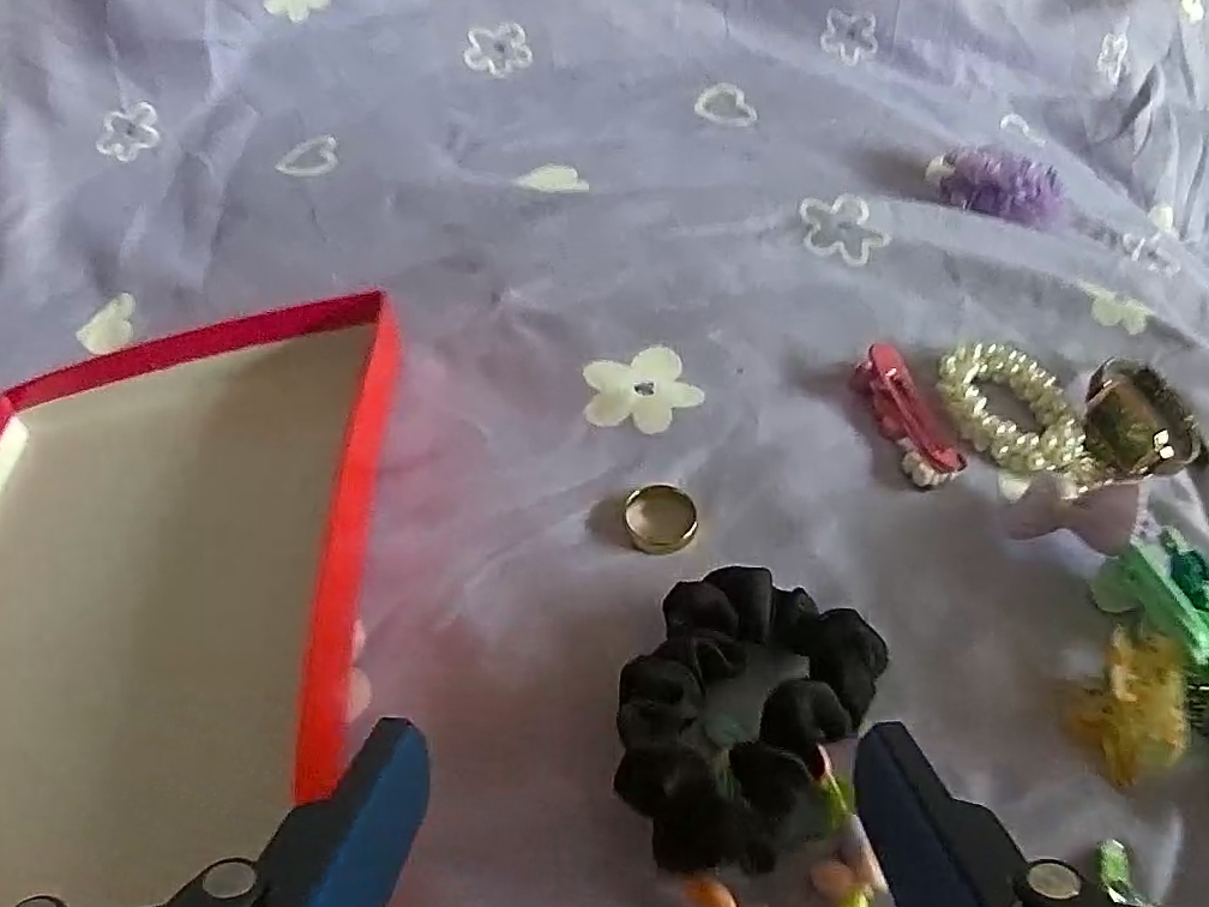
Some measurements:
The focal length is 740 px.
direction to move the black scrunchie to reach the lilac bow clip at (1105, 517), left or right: right
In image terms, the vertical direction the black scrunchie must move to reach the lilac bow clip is up.
